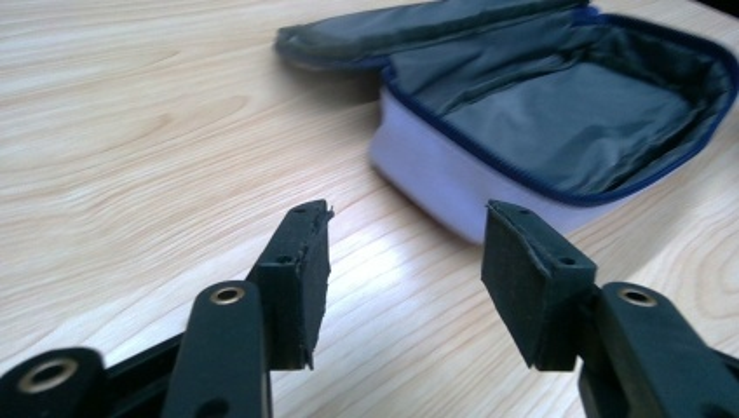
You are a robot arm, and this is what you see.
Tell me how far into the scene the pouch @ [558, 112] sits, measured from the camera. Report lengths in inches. 9.0 inches
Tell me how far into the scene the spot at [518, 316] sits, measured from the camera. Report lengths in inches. 3.3 inches
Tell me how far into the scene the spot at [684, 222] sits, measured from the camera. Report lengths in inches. 7.7 inches
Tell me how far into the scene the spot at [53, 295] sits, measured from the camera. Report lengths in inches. 5.3 inches
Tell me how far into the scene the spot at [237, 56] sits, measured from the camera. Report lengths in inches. 9.5 inches
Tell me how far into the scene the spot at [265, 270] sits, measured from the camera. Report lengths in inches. 2.9 inches
